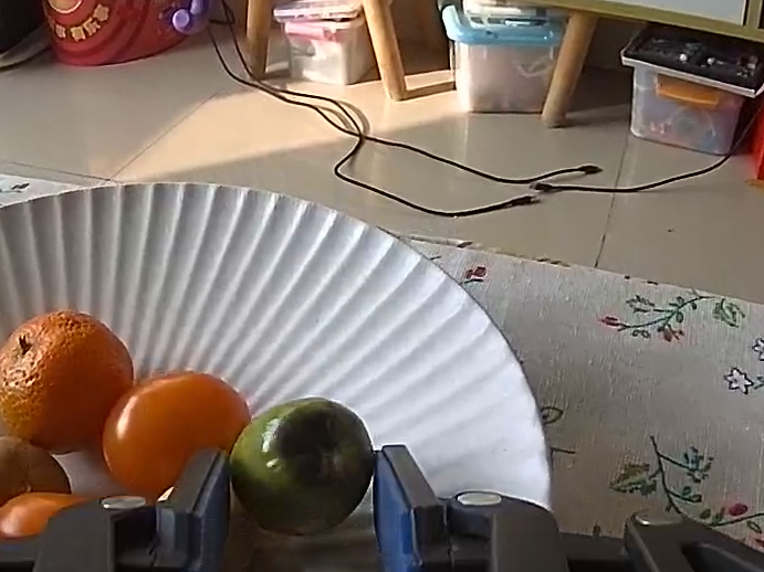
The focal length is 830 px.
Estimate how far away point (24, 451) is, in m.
0.165
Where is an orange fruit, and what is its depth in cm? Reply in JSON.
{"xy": [62, 369], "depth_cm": 18.7}
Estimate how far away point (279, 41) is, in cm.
117.1
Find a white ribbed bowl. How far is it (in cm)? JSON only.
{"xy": [290, 298], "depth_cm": 21.7}
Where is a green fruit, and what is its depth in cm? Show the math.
Pixel: (302, 463)
Edge pixels: (286, 403), (319, 532)
Size in the image = sqrt((319 - 286)^2 + (532 - 403)^2) = 133 px
Physical size: about 2.4 cm
Depth = focal length * physical size / size in the image = 830 * 2.4 / 133 = 15.0 cm
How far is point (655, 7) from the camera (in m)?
0.852
